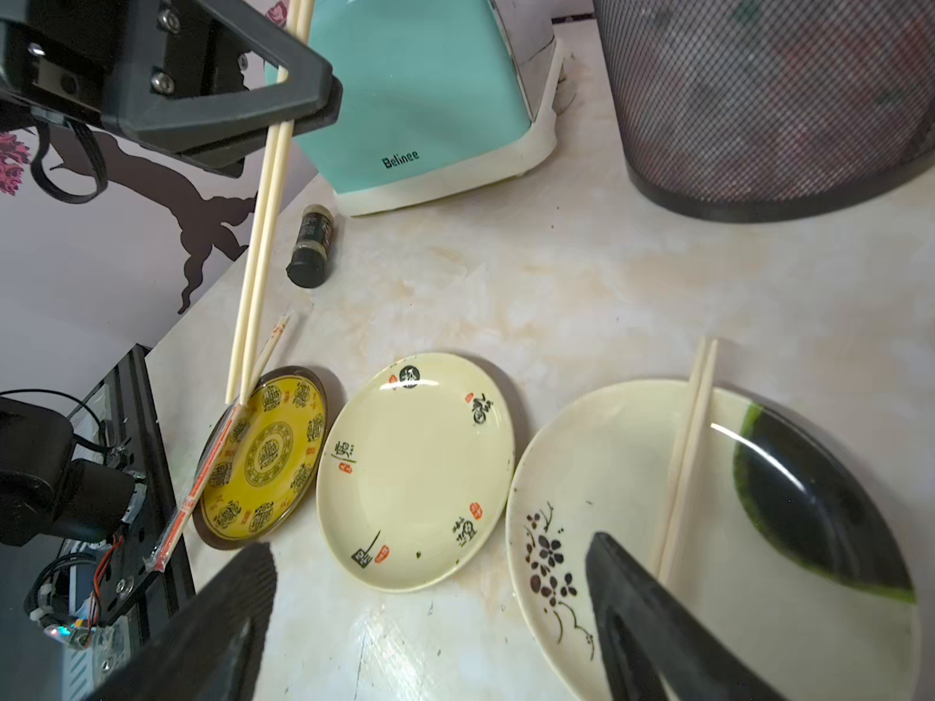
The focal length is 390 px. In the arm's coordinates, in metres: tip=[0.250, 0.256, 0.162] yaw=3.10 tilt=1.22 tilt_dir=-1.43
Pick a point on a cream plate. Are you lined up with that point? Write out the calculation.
Cream plate: at (416, 458)
Going straight down, the gripper lands at: (557, 633)
Gap right in the image ≈ -0.080 m
Gap up in the image ≈ 0.100 m
Image right, in the arm's axes = (cos(yaw), sin(yaw)) = (cos(3.10), sin(3.10)) = (-0.999, 0.042)
Image up, in the arm's axes = (-sin(yaw), cos(yaw)) = (-0.042, -0.999)
Move = gap right * image right + gap up * image up = -0.080 * (-0.999, 0.042) + 0.100 * (-0.042, -0.999) = (0.076, -0.103) m
Target = tip + move = (0.250, 0.256) + (0.076, -0.103) = (0.326, 0.153) m
Length of the move = sqrt(0.076^2 + (-0.103)^2) = 0.128 m
Lined up (within 0.02 m)? 0.128 >= 0.02, so no
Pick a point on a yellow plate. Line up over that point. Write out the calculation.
Yellow plate: at (261, 478)
Going straight down, the gripper lands at: (557, 633)
Gap right in the image ≈ -0.235 m
Gap up in the image ≈ 0.113 m
Image right, in the arm's axes = (cos(yaw), sin(yaw)) = (cos(3.10), sin(3.10)) = (-0.999, 0.042)
Image up, in the arm's axes = (-sin(yaw), cos(yaw)) = (-0.042, -0.999)
Move = gap right * image right + gap up * image up = -0.235 * (-0.999, 0.042) + 0.113 * (-0.042, -0.999) = (0.230, -0.123) m
Target = tip + move = (0.250, 0.256) + (0.230, -0.123) = (0.480, 0.133) m
Length of the move = sqrt(0.230^2 + (-0.123)^2) = 0.261 m
Already lined up (within 0.02 m)? 0.261 >= 0.02, so no
